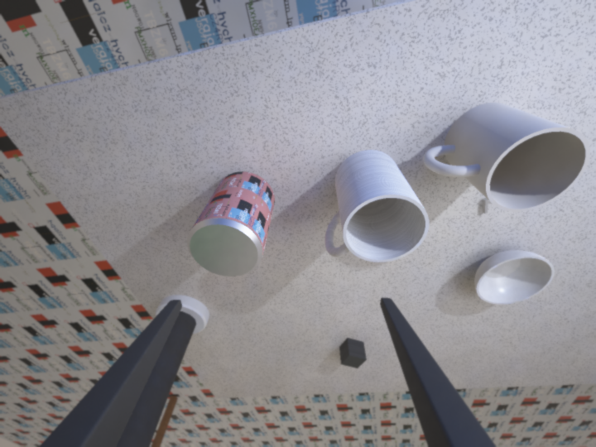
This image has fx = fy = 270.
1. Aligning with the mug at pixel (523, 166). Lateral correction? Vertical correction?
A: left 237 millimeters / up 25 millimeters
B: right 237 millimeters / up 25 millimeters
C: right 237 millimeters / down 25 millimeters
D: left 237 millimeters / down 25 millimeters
B
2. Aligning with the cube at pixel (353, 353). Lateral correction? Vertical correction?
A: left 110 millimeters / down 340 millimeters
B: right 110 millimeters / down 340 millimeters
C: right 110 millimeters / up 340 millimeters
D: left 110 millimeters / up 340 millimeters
B
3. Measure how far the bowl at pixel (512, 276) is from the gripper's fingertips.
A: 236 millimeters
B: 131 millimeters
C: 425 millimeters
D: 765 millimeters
C
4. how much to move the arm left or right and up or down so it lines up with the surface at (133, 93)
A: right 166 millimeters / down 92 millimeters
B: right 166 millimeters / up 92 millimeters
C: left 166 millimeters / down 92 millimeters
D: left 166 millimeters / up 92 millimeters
D
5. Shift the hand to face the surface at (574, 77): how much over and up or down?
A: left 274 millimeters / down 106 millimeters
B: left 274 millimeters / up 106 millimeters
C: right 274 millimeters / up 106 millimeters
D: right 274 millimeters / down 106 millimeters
C
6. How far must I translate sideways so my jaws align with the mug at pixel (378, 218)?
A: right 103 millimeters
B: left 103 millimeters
A
